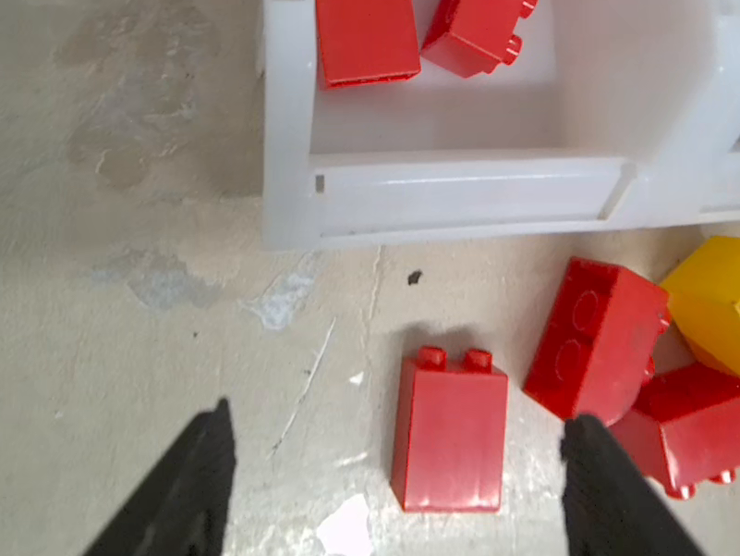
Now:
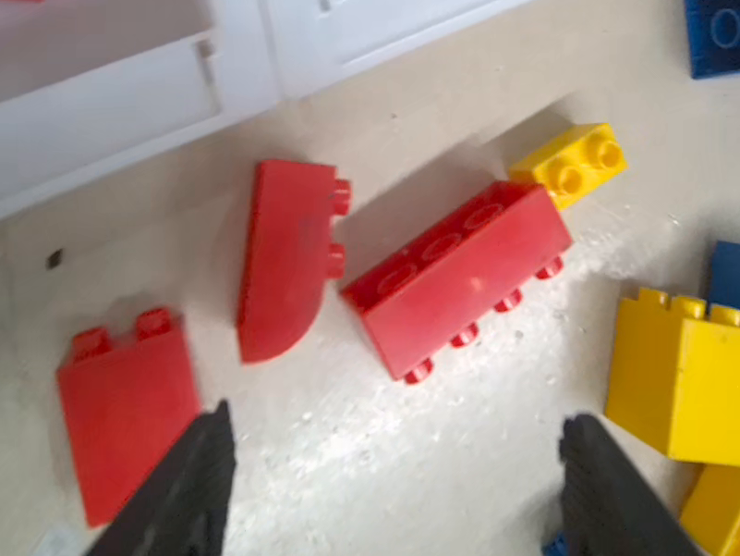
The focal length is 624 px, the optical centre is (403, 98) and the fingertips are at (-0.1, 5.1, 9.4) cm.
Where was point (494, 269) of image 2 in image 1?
out of view
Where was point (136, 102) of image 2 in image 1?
[559, 191]
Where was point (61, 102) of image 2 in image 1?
[529, 176]
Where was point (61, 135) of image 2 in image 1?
[504, 196]
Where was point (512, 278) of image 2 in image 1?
out of view
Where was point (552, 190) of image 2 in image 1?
out of view
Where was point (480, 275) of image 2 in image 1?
out of view
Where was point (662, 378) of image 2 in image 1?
out of view
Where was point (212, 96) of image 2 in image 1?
[607, 206]
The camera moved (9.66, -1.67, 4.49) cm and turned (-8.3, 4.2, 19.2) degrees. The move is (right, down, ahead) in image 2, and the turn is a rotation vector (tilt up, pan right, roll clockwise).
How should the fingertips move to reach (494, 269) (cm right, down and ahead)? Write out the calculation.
In image 1: out of view, so can't triangulate
Depth: about 17.3 cm
Right of the camera: about 2.5 cm
Down from the camera: about 4.4 cm
From the fingertips = (right, down, depth) - fingertips = (2.5, 4.4, 17.3) - (-0.1, 5.1, 9.4) = (2.6, -0.7, 7.9) cm
Between the fingers? no
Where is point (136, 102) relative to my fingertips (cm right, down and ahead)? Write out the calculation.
In image 1: (559, 191)
Lens distortion: small
Without the rotation = (559, 191) rotated by (8.3, -4.2, -19.2) degrees = (518, 53)
Shift in x = 518 - 136 = 382 px
Pixels from centre = 518 - 403 = 115 px
Depth = (focal length * move right - pixels from centre * move ahead) / shift = (624 * 9.66 - 115 * 4.49) / 382 = (6027.84 - 516.35) / 382 = 5511.49 / 382 = 14.4 cm
Right of the camera = (x - centre x) * depth / focal length = (136 - 403) * 14.4 / 624 = -6.2 cm
Down from the camera = (y - centre y) * depth / focal length = (102 - 98) * 14.4 / 624 = 0.1 cm
From the fingertips = (right, down, depth) - fingertips = (-6.2, 0.1, 14.4) - (-0.1, 5.1, 9.4) = (-6.1, -5.0, 5.0) cm
Between the fingers? no
